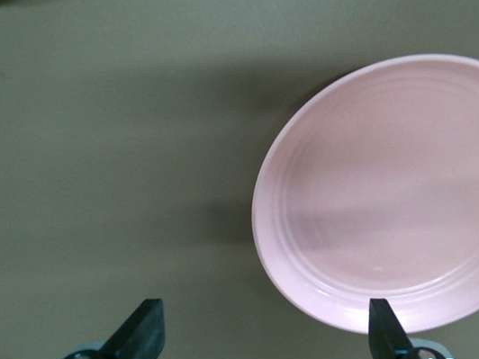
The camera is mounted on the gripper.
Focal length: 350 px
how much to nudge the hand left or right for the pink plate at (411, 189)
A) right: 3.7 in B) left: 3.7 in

A

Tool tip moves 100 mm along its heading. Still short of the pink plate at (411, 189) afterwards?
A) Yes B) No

B

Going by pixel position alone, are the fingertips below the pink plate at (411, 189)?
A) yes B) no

A

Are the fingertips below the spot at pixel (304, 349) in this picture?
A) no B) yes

A

